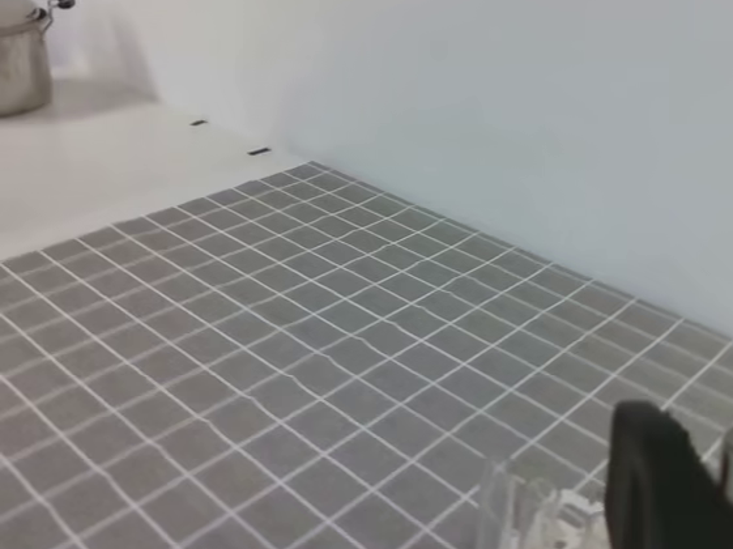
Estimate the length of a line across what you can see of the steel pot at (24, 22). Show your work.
Actual span: about 14.1 cm
Opposite edges: (37, 8), (37, 107)
Span in the image = 107 - 8 = 99 px
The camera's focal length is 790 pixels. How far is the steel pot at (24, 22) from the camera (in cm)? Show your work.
Distance = focal length * actual span / span in the image = 790 * 14.1 / 99 = 112.5 cm
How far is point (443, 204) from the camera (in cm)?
90.8
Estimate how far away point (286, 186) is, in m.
0.96
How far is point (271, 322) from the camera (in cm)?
69.3
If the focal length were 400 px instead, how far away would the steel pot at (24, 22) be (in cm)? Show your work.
Distance = focal length * actual span / span in the image = 400 * 14.1 / 99 = 57.0 cm
